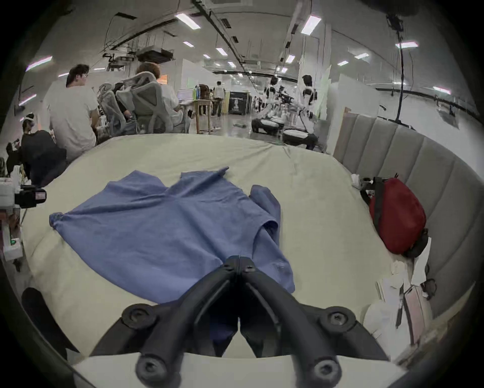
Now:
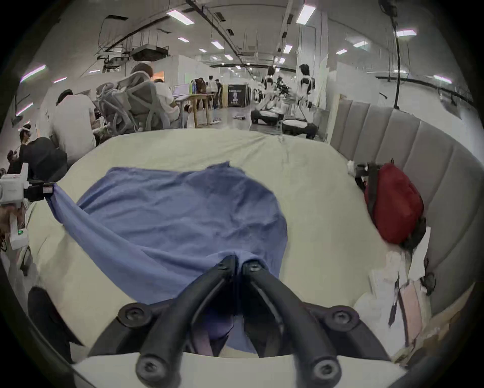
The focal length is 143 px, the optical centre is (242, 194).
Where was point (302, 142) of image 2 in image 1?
[308, 154]
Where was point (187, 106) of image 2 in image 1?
[191, 111]
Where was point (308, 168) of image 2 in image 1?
[315, 180]
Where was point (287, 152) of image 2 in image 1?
[294, 164]
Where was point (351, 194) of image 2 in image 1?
[356, 207]
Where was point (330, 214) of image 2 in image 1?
[340, 227]
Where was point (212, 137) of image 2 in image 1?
[217, 144]
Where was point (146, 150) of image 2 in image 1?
[148, 154]
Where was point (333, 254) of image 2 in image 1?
[345, 267]
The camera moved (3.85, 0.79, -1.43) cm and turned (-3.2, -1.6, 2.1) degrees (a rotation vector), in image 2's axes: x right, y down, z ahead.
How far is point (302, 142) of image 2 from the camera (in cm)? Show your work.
Same point in image 1: (308, 154)
Lens distortion: too large to triangulate
Depth by eye ≈ 77.1 cm
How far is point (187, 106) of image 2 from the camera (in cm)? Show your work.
Same point in image 1: (191, 111)
Lens distortion: too large to triangulate
Depth by eye ≈ 124.6 cm
